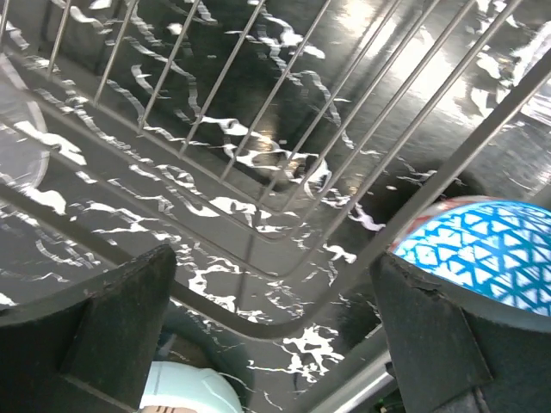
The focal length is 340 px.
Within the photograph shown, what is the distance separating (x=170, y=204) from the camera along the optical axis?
257 mm

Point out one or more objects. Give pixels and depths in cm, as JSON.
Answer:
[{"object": "blue bowl", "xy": [482, 249], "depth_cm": 16.1}]

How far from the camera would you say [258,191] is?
0.247 meters

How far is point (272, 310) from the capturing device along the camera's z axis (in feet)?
0.962

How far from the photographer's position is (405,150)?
0.227 meters

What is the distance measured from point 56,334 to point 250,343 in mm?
264

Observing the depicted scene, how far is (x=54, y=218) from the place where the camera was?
270mm

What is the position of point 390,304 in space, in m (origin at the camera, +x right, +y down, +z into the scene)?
(0.042, 0.035, 0.122)

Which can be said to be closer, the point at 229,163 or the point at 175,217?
the point at 229,163

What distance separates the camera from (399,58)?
0.203 meters

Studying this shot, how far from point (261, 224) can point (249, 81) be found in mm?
104

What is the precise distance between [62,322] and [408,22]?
0.722 ft

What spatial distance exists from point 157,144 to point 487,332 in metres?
0.225

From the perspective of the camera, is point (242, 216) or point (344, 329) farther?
point (344, 329)

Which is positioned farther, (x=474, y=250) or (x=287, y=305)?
(x=287, y=305)

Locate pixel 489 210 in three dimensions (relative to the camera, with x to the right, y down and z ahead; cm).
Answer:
(11.2, 0.0, 17.4)

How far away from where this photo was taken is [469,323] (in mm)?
74

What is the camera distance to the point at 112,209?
0.863 feet
